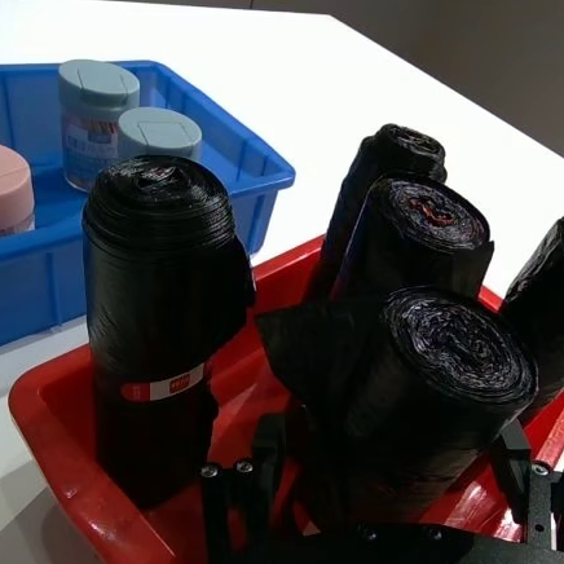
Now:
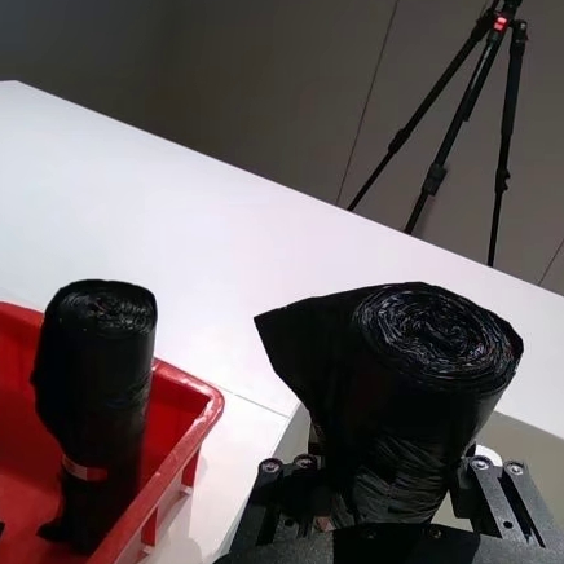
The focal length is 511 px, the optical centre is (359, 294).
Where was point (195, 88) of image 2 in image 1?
[445, 43]
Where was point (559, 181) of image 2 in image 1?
out of view
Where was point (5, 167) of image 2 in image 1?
[319, 84]
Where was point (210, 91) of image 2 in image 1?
[458, 47]
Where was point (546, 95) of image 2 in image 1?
out of view
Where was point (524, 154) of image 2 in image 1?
out of view
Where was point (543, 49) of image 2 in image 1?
out of view
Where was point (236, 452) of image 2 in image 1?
hidden
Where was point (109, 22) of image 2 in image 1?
out of view
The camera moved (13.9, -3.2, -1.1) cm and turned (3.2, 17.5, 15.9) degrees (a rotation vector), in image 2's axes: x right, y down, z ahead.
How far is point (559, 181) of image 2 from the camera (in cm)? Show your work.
Same point in image 1: out of view, so can't triangulate
Depth ≈ 256.4 cm
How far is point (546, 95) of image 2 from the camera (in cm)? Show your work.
Same point in image 1: out of view, so can't triangulate
Depth ≈ 241.4 cm
